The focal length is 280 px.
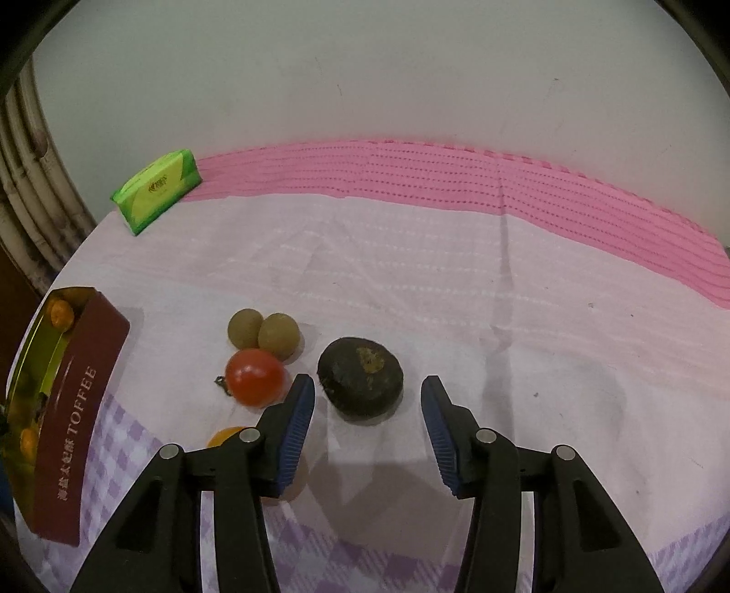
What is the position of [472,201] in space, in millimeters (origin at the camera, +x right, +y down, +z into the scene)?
(96, -97, 227)

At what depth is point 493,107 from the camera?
24.6 centimetres

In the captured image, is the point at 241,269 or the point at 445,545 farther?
the point at 241,269

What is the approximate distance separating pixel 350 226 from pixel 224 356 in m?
0.137

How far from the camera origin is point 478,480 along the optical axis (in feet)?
0.205

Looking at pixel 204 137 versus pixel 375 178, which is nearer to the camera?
pixel 375 178

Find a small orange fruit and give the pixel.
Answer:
(226, 436)

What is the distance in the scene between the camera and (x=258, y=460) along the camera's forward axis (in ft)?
0.225

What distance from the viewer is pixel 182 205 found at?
306 millimetres

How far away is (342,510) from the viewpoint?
0.344 ft

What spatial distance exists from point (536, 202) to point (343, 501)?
0.942ft

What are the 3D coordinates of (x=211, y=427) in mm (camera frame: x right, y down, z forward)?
(-87, 67, 132)

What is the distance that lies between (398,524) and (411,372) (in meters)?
0.078

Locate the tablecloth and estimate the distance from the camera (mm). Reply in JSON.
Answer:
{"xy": [456, 297], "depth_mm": 168}

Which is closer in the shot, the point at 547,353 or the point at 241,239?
the point at 547,353

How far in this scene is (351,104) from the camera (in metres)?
0.297

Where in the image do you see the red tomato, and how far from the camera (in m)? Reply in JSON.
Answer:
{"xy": [256, 377], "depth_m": 0.125}

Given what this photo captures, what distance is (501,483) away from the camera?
0.055 metres

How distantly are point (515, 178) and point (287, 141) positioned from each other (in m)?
0.325

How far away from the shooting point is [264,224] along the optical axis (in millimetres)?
238

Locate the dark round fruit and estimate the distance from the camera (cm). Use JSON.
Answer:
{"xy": [360, 379], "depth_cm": 11.6}
